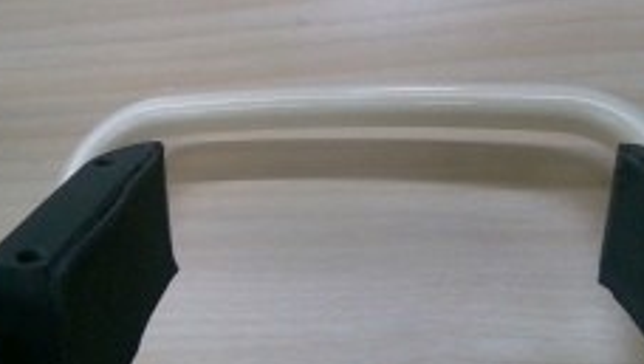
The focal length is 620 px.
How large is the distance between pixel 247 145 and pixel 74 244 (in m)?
0.12

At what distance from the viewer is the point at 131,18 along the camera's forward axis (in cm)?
22.9

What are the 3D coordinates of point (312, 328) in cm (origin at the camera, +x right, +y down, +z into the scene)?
(-0.2, 3.7, 16.1)

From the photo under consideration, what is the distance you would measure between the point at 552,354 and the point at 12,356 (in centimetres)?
11.9

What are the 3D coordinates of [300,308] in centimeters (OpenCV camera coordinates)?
(-0.6, 3.3, 16.4)

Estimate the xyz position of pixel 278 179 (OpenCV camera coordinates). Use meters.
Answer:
(-0.013, -0.001, 0.183)

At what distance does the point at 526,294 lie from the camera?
153 mm

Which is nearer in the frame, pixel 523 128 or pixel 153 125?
pixel 523 128

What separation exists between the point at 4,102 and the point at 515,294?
18.7cm

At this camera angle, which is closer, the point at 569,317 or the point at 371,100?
the point at 569,317

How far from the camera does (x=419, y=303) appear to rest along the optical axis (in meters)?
0.16

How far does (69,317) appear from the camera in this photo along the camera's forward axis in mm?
69

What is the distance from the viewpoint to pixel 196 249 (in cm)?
17.9

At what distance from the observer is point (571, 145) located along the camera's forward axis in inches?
6.61

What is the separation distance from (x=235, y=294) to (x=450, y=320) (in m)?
0.06

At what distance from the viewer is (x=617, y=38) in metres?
0.18

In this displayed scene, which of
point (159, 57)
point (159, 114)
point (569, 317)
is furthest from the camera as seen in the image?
point (159, 57)

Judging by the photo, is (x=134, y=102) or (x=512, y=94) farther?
(x=134, y=102)

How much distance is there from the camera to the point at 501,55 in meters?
0.19

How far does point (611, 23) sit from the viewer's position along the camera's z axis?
18.3 cm

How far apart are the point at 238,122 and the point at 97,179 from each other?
0.339ft

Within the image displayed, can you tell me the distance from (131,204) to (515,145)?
119 mm

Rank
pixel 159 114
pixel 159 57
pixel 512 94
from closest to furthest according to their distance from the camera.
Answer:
1. pixel 512 94
2. pixel 159 114
3. pixel 159 57
